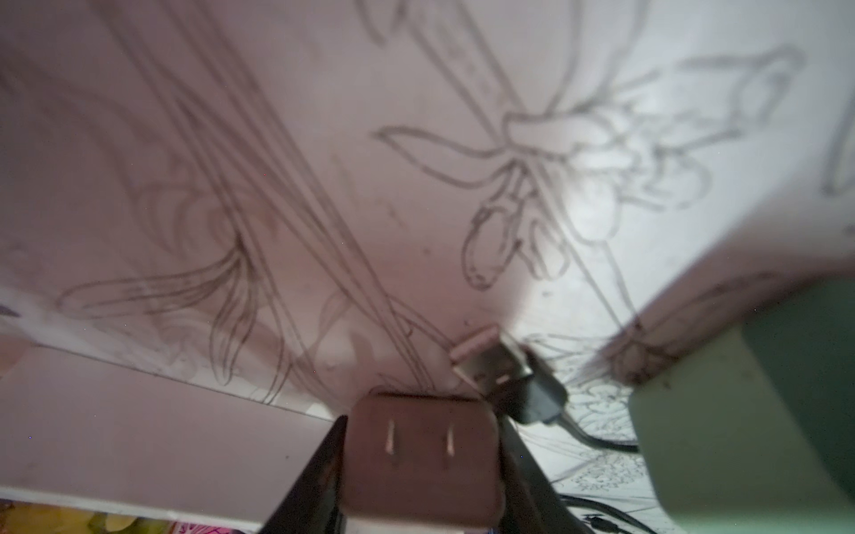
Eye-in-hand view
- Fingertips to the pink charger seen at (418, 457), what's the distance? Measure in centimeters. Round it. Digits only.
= 2
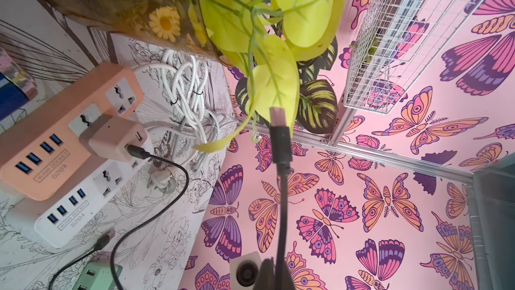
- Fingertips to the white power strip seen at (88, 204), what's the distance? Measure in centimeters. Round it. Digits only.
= 26
